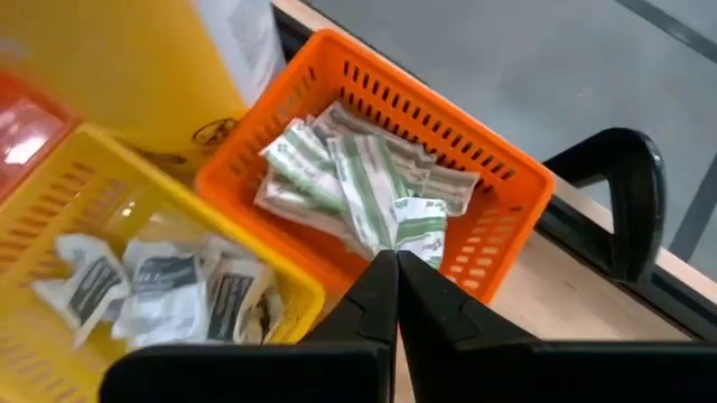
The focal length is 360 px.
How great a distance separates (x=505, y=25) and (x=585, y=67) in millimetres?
319

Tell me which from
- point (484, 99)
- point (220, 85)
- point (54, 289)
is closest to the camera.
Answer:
point (220, 85)

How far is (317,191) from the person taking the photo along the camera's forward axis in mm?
203

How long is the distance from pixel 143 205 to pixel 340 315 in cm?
20.4

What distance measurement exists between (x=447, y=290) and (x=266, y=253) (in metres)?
0.114

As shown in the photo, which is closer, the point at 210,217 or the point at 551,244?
the point at 210,217

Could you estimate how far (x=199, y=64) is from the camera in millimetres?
135

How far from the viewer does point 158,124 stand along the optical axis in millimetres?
158

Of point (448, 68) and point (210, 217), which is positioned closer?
point (210, 217)

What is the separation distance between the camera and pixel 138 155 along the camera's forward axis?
190 mm

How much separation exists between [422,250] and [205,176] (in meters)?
0.118

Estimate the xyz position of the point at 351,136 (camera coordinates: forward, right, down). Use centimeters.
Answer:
(22.5, -0.9, -4.0)

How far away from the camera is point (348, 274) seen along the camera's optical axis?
8.68 inches

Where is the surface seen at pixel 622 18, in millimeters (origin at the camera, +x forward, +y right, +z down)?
(1332, 953, -679)

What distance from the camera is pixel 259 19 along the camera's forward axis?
158 mm

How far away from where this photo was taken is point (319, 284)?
0.558ft

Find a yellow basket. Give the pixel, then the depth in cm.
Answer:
(67, 184), 18.6 cm

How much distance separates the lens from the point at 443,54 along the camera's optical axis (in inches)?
48.23
